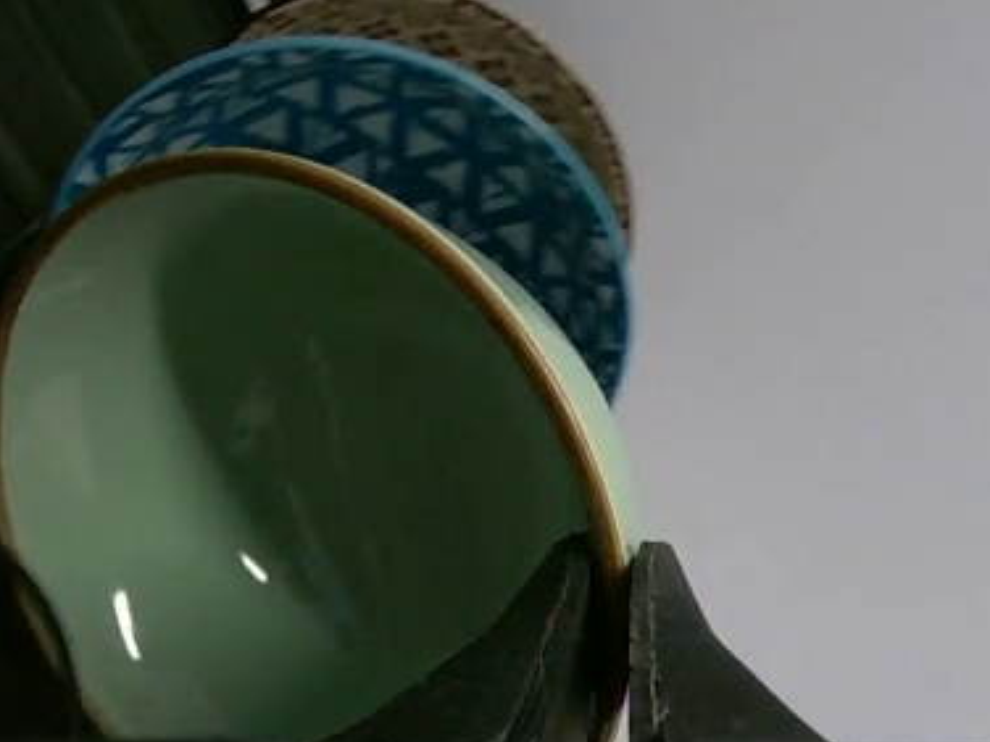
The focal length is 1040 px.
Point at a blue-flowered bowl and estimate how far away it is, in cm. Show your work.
Position in the image: (380, 111)
Edge pixels: (130, 98), (626, 260)
Apparent span = √((626 - 130)² + (260 - 98)²) = 522 px
Physical span ≈ 9.6 cm
Depth = focal length · physical span / apparent span = 1040 · 9.6 / 522 = 19.1 cm
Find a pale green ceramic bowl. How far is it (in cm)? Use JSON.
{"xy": [293, 438], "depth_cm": 19.1}
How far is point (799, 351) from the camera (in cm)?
43.0
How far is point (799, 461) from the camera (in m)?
0.468
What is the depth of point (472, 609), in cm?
18.7
